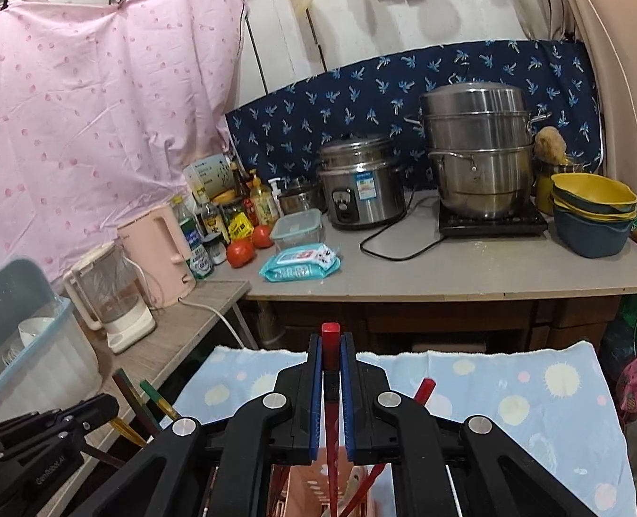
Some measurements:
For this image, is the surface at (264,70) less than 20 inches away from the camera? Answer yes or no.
no
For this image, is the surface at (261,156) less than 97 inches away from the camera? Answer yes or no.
yes
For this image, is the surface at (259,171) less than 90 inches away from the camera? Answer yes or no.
yes
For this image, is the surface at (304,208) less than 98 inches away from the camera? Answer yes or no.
yes
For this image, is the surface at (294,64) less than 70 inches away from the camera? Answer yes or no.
yes
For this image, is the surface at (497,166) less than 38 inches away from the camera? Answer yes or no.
yes
